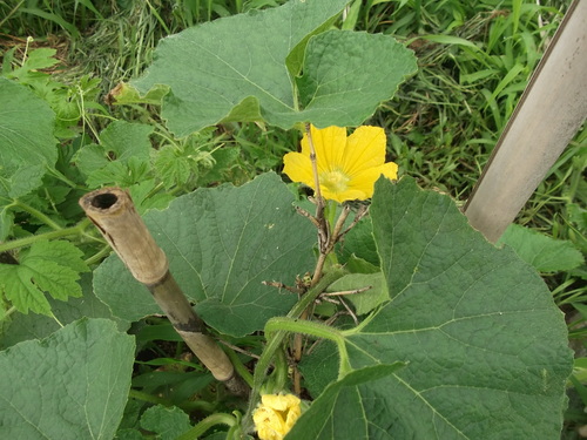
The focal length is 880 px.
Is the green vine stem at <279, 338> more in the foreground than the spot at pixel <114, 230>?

Nope.

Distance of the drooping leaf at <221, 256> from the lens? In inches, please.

31.2 inches from the camera.

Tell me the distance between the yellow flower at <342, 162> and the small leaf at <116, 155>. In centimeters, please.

Looks like 33.0 centimeters.

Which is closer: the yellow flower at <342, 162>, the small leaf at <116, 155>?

the yellow flower

